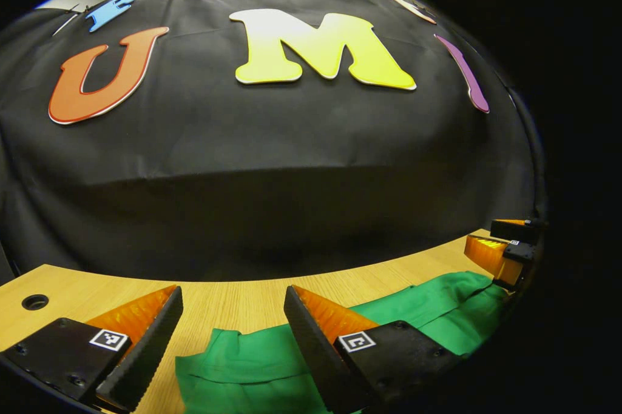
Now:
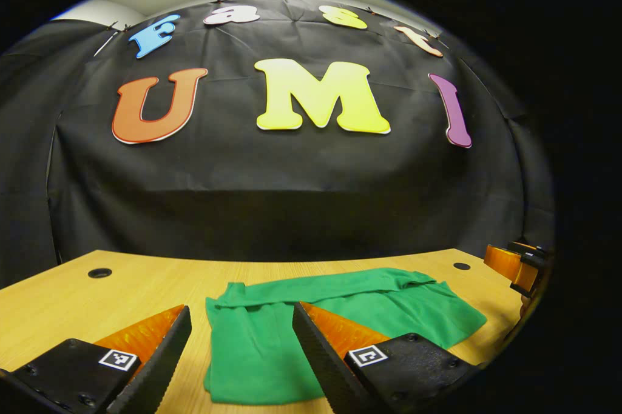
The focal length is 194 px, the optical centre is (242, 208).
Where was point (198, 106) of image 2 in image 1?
[154, 66]
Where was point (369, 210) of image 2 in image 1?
[403, 192]
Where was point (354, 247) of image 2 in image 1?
[385, 244]
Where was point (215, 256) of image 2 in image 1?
[191, 273]
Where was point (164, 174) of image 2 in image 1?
[109, 159]
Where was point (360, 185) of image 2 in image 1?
[391, 158]
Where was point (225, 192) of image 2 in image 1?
[193, 176]
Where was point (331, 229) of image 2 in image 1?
[357, 222]
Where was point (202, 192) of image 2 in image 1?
[159, 179]
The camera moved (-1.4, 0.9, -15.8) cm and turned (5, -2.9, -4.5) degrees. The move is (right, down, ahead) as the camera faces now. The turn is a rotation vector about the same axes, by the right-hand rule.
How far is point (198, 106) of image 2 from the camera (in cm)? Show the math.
Match in image 1: (154, 66)
Lens distortion: too large to triangulate
Depth by eye ≈ 42.4 cm
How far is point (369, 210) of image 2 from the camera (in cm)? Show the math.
Match in image 1: (403, 192)
Lens distortion: too large to triangulate
Depth by eye ≈ 39.6 cm
